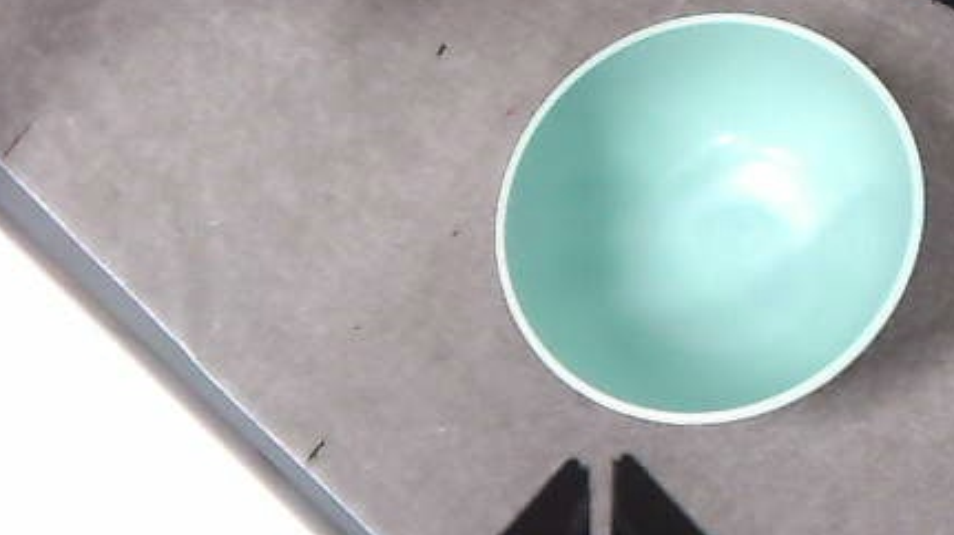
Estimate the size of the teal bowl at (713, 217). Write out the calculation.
Physical size ≈ 12.2 cm
Edge pixels: (496, 218), (924, 218)
Size in pixels = 924 - 496 = 428 px
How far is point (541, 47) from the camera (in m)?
0.377
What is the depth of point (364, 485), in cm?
34.6
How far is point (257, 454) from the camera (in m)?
0.368
